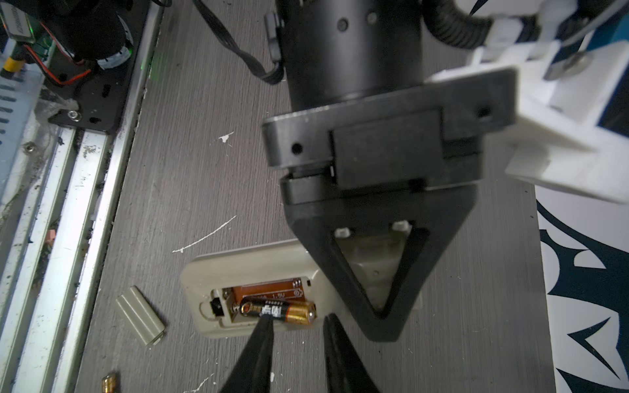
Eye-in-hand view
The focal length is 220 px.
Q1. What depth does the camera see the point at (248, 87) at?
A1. about 31.3 centimeters

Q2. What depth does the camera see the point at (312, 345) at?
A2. about 28.1 centimeters

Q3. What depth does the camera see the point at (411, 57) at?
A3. about 7.7 centimeters

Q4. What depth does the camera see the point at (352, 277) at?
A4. about 9.6 centimeters

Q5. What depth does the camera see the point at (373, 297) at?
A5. about 10.9 centimeters

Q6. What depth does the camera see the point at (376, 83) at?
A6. about 7.3 centimeters

